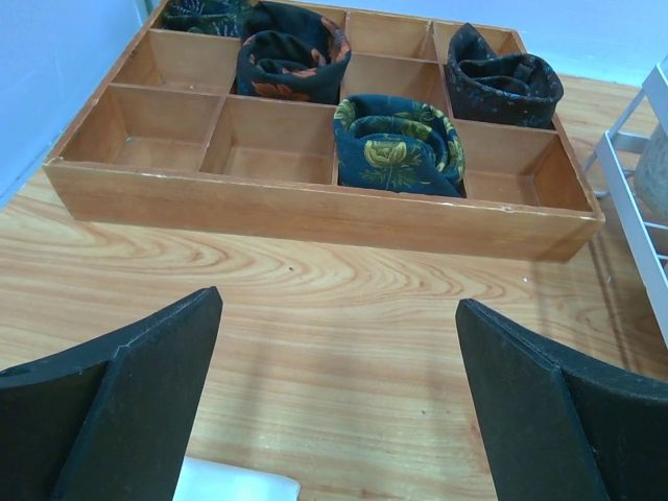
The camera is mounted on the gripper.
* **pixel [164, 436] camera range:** 0.106 meters
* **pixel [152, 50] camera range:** 0.348 meters
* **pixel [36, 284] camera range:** 0.243 meters
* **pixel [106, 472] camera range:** 0.080 meters
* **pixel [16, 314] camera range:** 0.230 meters
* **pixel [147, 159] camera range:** 0.309 meters
